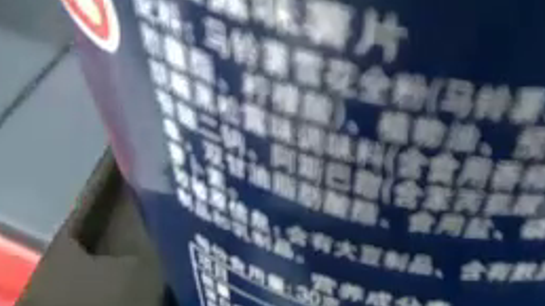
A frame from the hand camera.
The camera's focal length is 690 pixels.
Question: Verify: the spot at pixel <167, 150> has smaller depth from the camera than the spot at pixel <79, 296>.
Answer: Yes.

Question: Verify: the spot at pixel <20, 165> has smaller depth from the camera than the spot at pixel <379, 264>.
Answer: No.

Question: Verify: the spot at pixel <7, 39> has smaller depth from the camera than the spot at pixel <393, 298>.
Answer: No.

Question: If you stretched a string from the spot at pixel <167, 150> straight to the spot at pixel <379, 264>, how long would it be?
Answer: Approximately 0.7 in.

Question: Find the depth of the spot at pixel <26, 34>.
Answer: Approximately 16.9 in.

